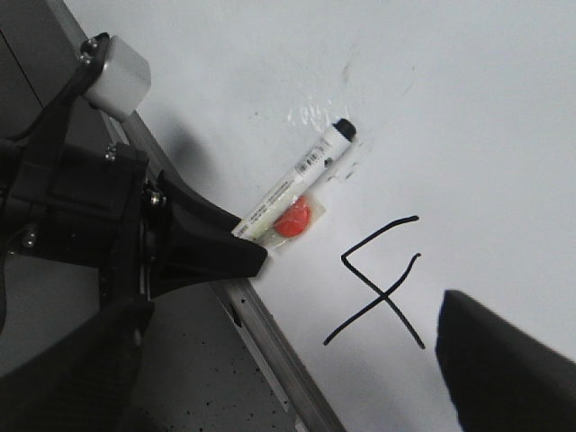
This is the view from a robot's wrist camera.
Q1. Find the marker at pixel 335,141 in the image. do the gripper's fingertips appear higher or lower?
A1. Lower.

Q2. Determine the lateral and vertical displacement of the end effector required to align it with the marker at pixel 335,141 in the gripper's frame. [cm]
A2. 2.8 cm to the right, 1.5 cm up.

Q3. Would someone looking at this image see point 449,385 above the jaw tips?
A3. No.

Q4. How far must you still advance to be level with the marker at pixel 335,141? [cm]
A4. 16.2 cm.

